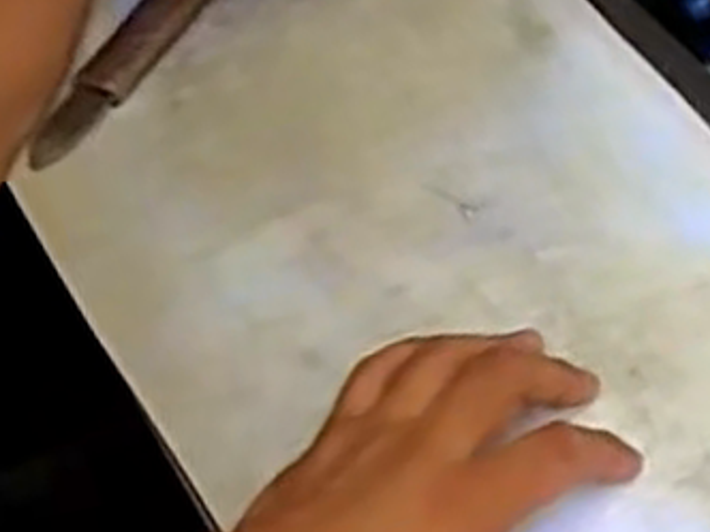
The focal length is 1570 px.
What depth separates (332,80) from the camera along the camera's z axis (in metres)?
0.746

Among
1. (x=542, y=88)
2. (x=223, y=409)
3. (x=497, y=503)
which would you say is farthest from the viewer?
(x=542, y=88)

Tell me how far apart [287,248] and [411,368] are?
11.4cm

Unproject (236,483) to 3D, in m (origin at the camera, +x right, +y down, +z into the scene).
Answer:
(-0.045, 0.084, 0.628)

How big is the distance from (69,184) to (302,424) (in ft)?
0.577

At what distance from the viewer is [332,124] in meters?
0.729

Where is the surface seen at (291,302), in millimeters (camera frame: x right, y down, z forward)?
(-26, 15, 673)

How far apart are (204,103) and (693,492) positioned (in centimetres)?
30.4

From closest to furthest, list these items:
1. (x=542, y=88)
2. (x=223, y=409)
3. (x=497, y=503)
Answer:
(x=497, y=503) < (x=223, y=409) < (x=542, y=88)

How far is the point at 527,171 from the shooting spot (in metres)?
0.694

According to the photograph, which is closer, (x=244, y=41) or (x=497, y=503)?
(x=497, y=503)

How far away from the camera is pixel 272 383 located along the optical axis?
2.117 feet

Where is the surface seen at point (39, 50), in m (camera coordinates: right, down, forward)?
(-0.144, -0.100, 0.740)

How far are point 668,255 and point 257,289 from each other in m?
0.175

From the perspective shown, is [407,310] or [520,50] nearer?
[407,310]

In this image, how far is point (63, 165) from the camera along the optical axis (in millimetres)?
741

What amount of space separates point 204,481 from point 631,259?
0.644 feet

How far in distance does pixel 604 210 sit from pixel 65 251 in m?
0.236

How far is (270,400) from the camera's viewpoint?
25.28 inches

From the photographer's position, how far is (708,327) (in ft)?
2.088

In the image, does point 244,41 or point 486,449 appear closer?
point 486,449

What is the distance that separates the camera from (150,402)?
0.655 m

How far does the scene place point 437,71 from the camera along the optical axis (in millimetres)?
739
